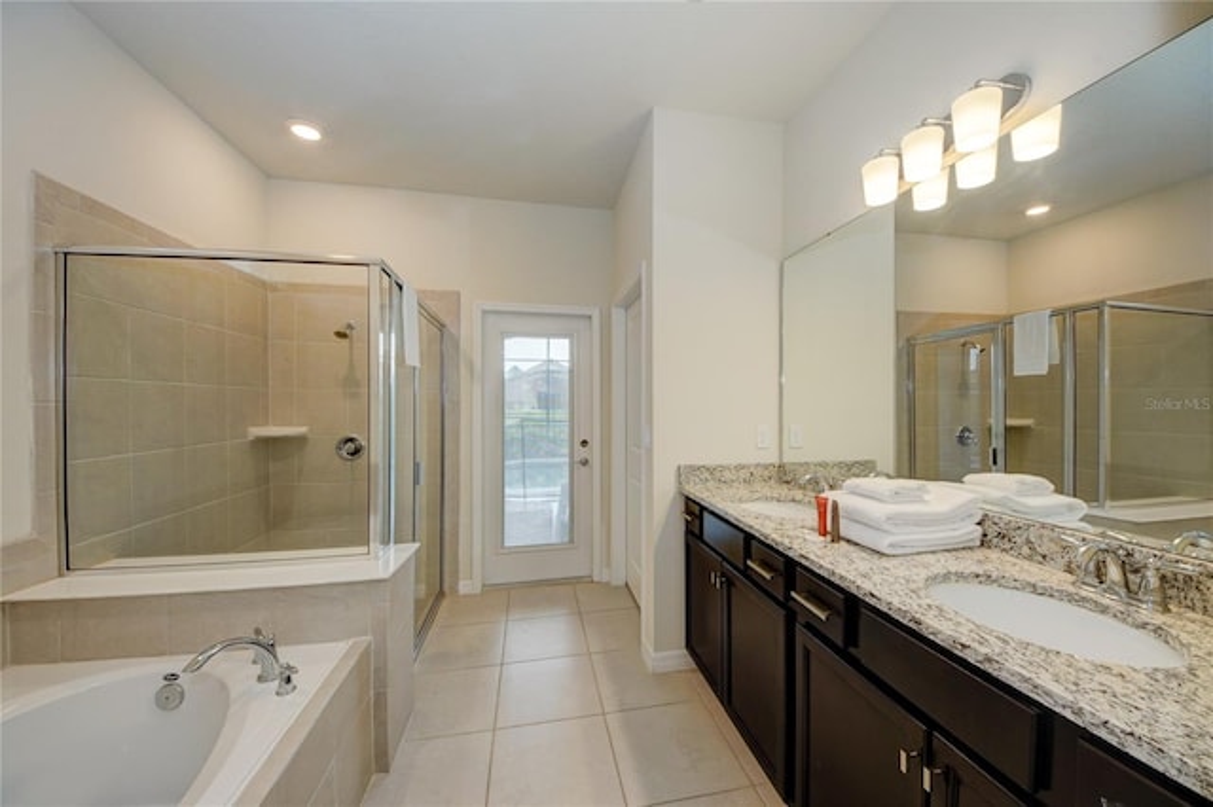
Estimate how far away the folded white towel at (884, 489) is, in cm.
132.7
